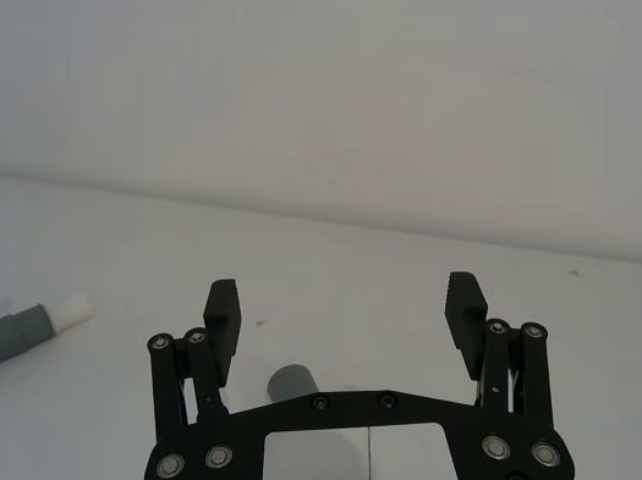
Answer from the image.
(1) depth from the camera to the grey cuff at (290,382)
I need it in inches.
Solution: 11.3 in
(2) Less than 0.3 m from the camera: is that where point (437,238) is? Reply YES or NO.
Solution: NO
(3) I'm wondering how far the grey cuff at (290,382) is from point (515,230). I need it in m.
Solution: 0.256 m
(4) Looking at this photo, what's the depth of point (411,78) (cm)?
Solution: 38.6 cm
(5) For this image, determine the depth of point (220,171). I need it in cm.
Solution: 48.5 cm
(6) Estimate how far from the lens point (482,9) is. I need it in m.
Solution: 0.346 m
